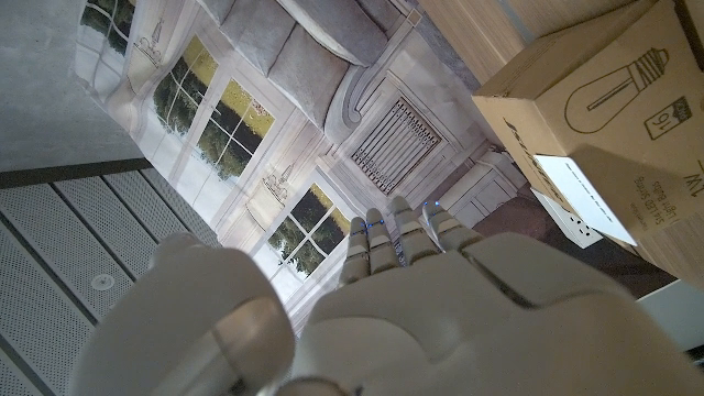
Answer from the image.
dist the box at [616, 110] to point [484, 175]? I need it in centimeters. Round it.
43
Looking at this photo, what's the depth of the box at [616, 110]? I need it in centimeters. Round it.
18
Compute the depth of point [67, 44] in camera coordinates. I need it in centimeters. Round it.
89
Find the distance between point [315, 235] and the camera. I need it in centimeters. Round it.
73
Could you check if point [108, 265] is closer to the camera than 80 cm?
No
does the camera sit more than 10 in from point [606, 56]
No
